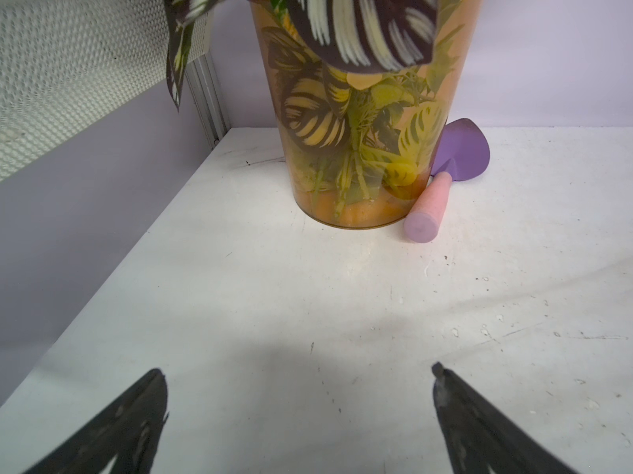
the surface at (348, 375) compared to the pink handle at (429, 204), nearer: surface at (348, 375)
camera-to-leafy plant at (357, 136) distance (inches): 8.0
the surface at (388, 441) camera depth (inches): 5.9
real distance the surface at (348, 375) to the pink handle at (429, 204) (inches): 5.6
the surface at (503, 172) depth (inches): 11.8
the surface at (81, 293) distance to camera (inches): 9.6
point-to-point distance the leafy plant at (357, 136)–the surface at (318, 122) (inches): 1.2
